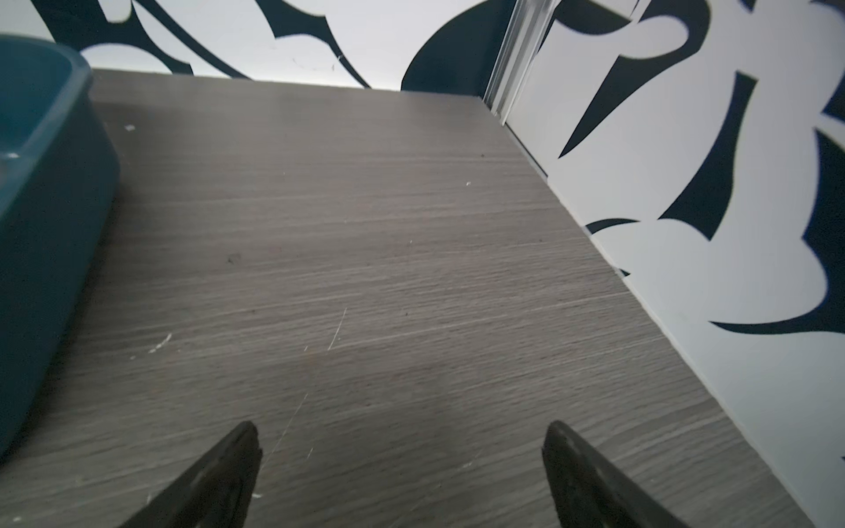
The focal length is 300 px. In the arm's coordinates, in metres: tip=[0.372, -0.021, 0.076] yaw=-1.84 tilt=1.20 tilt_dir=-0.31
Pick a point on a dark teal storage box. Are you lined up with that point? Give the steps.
Dark teal storage box: at (63, 215)
Going straight down, the gripper lands at: (397, 471)
Error right in the image ≈ -0.169 m
Error up in the image ≈ 0.082 m
Image right, in the arm's axes = (cos(yaw), sin(yaw)) = (cos(-1.84), sin(-1.84)) = (-0.266, -0.964)
Image up, in the arm's axes = (-sin(yaw), cos(yaw)) = (0.964, -0.266)
Move = error right × image right + error up × image up = -0.169 × (-0.266, -0.964) + 0.082 × (0.964, -0.266) = (0.124, 0.141) m
Target = tip + move = (0.372, -0.021) + (0.124, 0.141) = (0.496, 0.120) m
Distance to move = √(0.124² + 0.141²) = 0.188 m
Lined up (within 0.02 m)? 0.188 ≥ 0.02, so no
